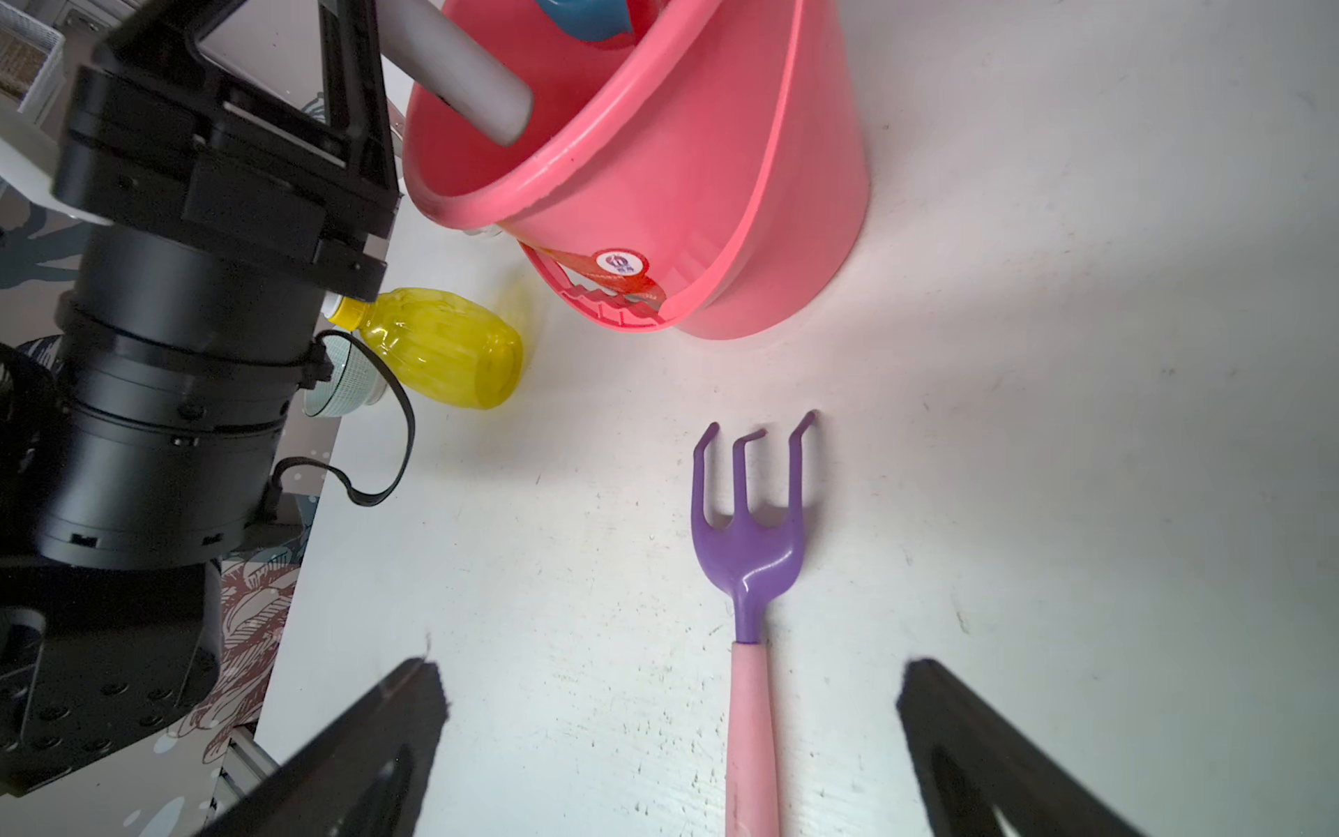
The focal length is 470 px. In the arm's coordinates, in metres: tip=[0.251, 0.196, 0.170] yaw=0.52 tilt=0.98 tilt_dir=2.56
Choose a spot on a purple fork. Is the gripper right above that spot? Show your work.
Purple fork: at (747, 536)
Where the gripper would land: (866, 642)
Error right in the picture ≈ -0.048 m
Error up in the picture ≈ 0.046 m
Picture right, in the arm's axes = (cos(yaw), sin(yaw)) = (cos(0.52), sin(0.52)) = (0.868, 0.497)
Picture up, in the arm's axes = (-sin(yaw), cos(yaw)) = (-0.497, 0.868)
Move = error right × picture right + error up × picture up = -0.048 × (0.868, 0.497) + 0.046 × (-0.497, 0.868) = (-0.065, 0.016) m
Goal = tip + move = (0.251, 0.196) + (-0.065, 0.016) = (0.186, 0.212) m
Distance to move = √((-0.065)² + 0.016²) = 0.067 m
Lined up (within 0.02 m)? 0.067 ≥ 0.02, so no
